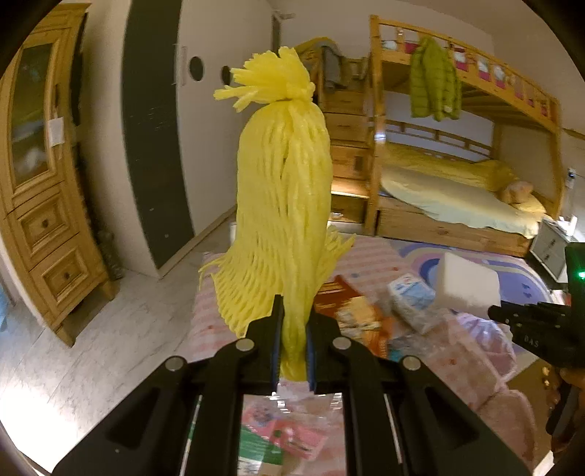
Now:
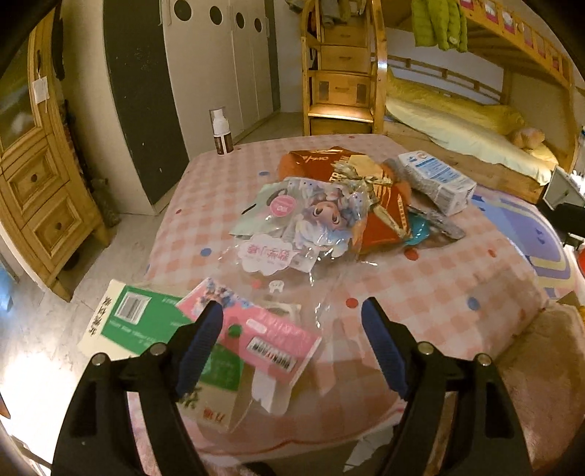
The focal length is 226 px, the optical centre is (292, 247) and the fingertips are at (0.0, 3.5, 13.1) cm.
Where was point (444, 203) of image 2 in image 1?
[419, 327]
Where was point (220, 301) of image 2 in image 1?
[265, 416]
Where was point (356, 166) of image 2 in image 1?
[354, 313]
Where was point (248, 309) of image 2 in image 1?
[284, 421]
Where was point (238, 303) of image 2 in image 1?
[278, 417]
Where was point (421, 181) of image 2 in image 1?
[403, 309]
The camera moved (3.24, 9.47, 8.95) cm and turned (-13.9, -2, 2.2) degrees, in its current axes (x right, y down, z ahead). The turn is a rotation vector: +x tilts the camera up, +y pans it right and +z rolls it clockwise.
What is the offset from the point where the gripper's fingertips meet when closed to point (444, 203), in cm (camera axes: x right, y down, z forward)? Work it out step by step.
Same point in image 1: (419, 327)
Lens distortion: too large to triangulate
Depth by eye ≈ 21.9 cm
Right of the camera ≈ 18.0 cm
Down from the camera ≈ -5.3 cm
Offset = (right, down, depth) - fingertips = (18.0, -5.3, 21.9) - (0.0, 3.5, 13.1) = (18.0, -8.8, 8.8) cm
If I closed now, would that point be between the fingertips? no
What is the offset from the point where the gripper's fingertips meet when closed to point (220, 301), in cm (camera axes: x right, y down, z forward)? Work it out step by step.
Same point in image 1: (265, 416)
Lens distortion: large, but it has little effect on this depth
With the camera's turn undone = (265, 416) rotated by (13.9, 2, -2.2) degrees = (281, 343)
Disparity in x = 281 - 220 = 61 px
Pixels from centre = 281 - 292 = -11 px
Depth = (focal length · move right - pixels from centre · move ahead) / disparity = (226 · 3.24 - (-11) · 8.95) / 61 = (732.24 - (-98.45)) / 61 = 830.69 / 61 = 13.6 cm
Right of the camera ≈ -4.5 cm
Down from the camera ≈ 3.4 cm
Offset = (right, down, depth) - fingertips = (-4.5, 3.4, 13.6) - (0.0, 3.5, 13.1) = (-4.5, -0.1, 0.5) cm
If I closed now, would that point be between the fingertips? maybe
